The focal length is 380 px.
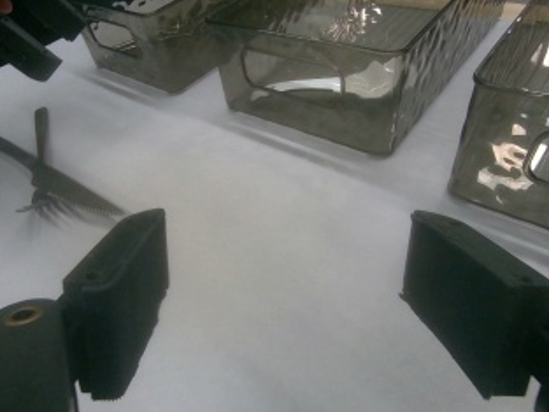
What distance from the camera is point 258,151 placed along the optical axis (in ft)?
0.944

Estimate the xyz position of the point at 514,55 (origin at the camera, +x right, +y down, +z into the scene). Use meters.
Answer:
(0.159, -0.100, 0.261)

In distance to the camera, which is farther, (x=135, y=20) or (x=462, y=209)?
(x=135, y=20)

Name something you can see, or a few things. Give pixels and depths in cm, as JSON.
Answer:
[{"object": "bin walls", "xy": [337, 76], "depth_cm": 24.2}, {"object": "cutlery", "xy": [42, 176], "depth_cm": 29.5}]

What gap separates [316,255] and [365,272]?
0.028m

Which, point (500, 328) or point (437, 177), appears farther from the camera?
point (437, 177)

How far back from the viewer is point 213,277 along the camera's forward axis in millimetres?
214

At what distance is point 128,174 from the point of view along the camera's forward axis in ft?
0.940

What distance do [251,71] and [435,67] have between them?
0.427ft

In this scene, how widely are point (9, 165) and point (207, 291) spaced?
232 mm

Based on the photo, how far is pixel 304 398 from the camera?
0.167 m

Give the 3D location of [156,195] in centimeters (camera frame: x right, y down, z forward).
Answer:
(-8.4, -0.7, 26.7)

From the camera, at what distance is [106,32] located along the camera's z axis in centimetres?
36.4

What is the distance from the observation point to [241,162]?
0.924 feet

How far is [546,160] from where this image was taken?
0.217 meters

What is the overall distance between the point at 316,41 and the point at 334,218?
0.108 m

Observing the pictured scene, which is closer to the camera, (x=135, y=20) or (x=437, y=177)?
(x=437, y=177)

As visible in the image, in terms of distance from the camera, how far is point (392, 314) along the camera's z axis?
19.0 cm
